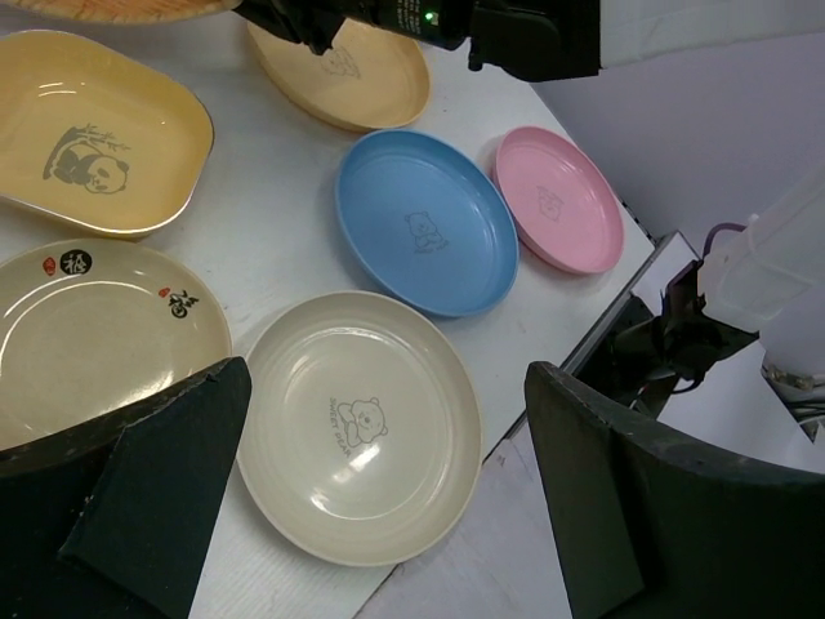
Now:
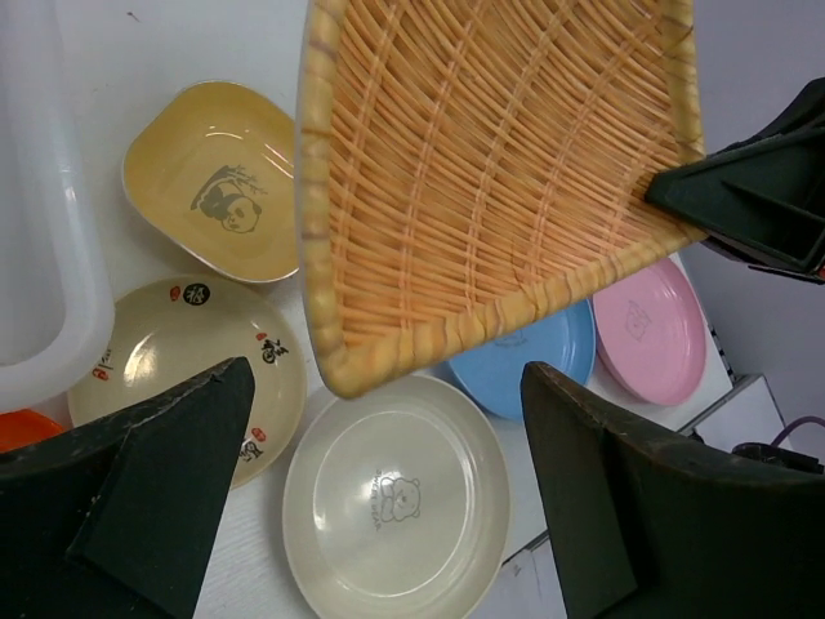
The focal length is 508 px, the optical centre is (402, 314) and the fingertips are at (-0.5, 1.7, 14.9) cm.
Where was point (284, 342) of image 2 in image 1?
[191, 292]
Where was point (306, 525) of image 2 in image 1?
[267, 465]
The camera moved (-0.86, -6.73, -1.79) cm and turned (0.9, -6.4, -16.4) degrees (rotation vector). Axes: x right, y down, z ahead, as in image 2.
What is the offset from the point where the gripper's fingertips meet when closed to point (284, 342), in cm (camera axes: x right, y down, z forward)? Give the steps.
Same point in image 1: (191, 292)
Lens distortion: small
With the camera's turn undone = (191, 292) rotated by (-0.9, 6.4, 16.4) degrees = (267, 252)
Parallax in y = 252 - 342 = -90 px
Pixels from centre = 252 - 314 = -62 px
Depth = (focal length · move down - pixels from centre · move ahead) / parallax = (508 · (-6.73) - (-62) · (-1.79)) / (-90) = (-3418.84 - 110.98) / (-90) = -3529.82 / (-90) = 39.2 cm
Right of the camera = (x - centre x) · depth / focal length = (284 - 402) · 39.2 / 508 = -9.1 cm
Down from the camera = (y - centre y) · depth / focal length = (342 - 314) · 39.2 / 508 = 2.2 cm
Offset = (right, down, depth) - fingertips = (-9.1, 2.2, 39.2) - (-0.5, 1.7, 14.9) = (-8.6, 0.5, 24.3) cm
Between the fingers? no
